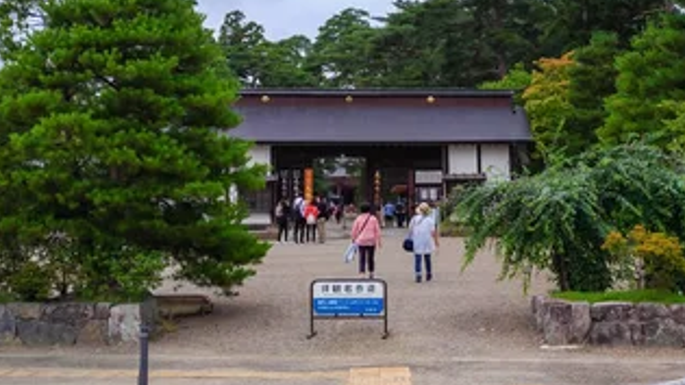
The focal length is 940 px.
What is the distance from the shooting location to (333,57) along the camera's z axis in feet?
187

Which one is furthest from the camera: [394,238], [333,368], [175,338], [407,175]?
[407,175]

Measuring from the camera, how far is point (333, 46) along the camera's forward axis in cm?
5944

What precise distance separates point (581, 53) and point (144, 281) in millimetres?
23726

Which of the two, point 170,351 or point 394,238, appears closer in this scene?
point 170,351

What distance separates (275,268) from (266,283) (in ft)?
10.2

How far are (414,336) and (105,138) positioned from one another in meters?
4.58

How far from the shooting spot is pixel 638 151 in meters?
12.6

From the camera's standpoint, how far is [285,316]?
521 inches

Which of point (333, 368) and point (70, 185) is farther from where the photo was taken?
point (70, 185)

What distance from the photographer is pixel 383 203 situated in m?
43.7

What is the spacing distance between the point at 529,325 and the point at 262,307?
13.4 ft

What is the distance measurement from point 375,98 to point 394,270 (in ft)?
75.0

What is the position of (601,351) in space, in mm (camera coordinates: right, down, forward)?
(2873, 1769, 10311)

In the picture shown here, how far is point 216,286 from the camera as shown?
13.6 meters

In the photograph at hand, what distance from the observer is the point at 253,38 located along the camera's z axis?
198 ft

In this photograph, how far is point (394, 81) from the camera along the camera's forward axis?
5265 centimetres

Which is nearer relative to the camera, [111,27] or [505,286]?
[111,27]

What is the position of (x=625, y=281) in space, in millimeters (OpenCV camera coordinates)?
(3604, 1147, 11765)

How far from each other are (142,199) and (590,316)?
583 centimetres

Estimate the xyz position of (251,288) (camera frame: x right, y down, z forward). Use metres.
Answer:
(-1.50, 1.59, 16.11)

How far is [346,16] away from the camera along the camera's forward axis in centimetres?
6592

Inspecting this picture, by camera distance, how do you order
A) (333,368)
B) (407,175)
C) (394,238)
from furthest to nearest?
(407,175), (394,238), (333,368)
